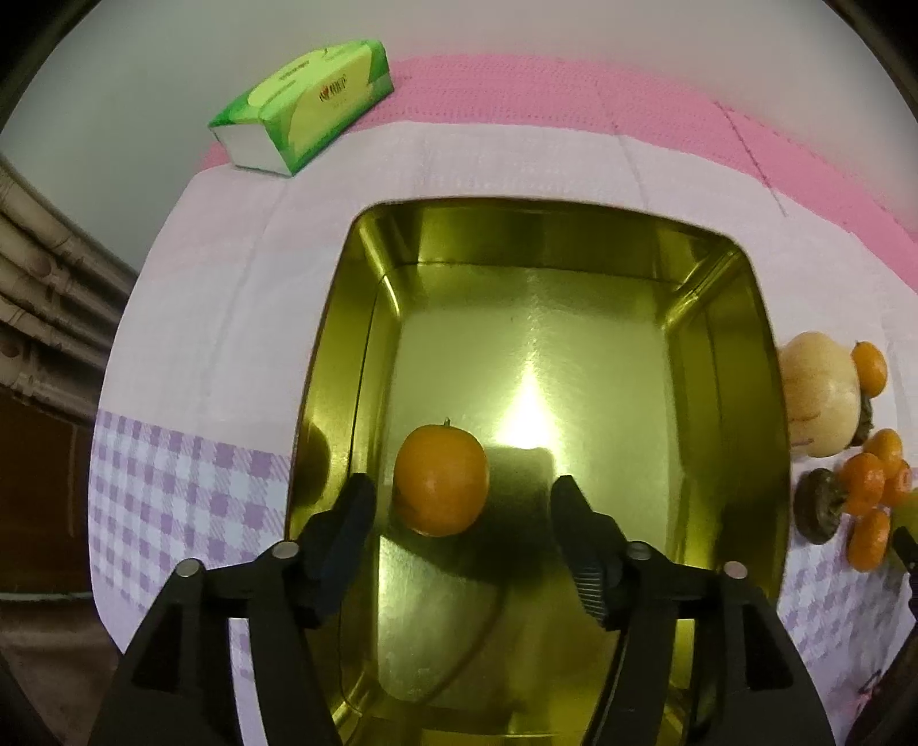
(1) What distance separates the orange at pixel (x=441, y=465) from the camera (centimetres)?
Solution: 12 centimetres
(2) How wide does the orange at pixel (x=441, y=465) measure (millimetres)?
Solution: 34 millimetres
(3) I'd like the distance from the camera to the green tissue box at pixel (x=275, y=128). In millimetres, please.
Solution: 168 millimetres
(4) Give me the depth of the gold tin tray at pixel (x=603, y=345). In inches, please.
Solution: 6 inches
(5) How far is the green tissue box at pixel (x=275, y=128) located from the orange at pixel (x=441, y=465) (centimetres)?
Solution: 24 centimetres
